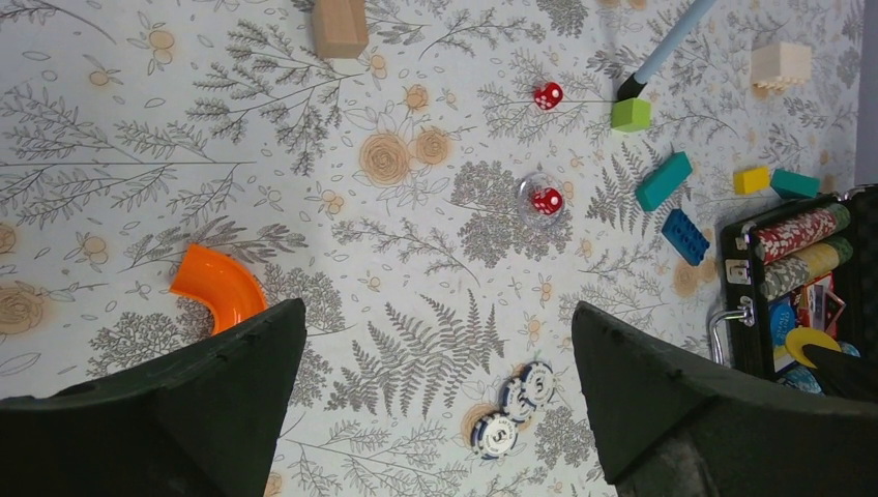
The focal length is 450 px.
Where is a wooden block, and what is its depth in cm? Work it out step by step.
Position in the image: (346, 47)
Endpoints: (313, 28), (366, 28)
Size in pixels = 366 - 313 = 53 px
Physical size ≈ 3.5 cm
Depth = focal length × physical size / size in pixels = 450 × 3.5 / 53 = 29.7 cm
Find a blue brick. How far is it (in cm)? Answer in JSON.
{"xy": [681, 232], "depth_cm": 47.4}
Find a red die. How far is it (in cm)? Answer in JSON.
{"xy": [547, 201], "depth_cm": 37.9}
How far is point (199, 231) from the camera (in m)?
0.285
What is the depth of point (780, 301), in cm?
52.6
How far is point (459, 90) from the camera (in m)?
0.362
